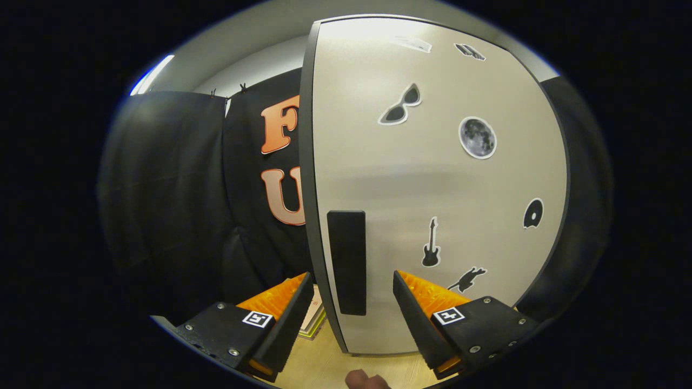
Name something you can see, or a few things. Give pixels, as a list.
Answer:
- tall black handle (346, 262)
- light wooden floor (325, 368)

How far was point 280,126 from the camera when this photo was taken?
70.1 cm

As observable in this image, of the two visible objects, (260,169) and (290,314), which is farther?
(260,169)

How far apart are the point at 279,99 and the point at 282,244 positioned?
842 mm

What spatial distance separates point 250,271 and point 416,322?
3.449ft

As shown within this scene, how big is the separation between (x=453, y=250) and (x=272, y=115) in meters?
0.91

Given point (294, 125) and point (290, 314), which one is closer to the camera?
point (290, 314)

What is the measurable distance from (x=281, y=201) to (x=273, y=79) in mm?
797

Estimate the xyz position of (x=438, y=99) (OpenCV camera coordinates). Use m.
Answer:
(0.084, -0.115, 0.129)

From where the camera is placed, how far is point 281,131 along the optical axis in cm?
70.4

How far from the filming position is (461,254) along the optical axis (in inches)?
6.14

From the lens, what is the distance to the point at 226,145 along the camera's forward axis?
78.9 cm

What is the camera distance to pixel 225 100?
2.465 feet

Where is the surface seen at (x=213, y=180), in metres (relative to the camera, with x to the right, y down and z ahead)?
(-0.763, -0.136, 0.749)

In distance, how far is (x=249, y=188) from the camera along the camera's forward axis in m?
0.81

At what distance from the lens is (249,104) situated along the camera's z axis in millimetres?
735

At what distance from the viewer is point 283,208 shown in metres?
0.77

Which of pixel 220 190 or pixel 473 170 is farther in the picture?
pixel 220 190
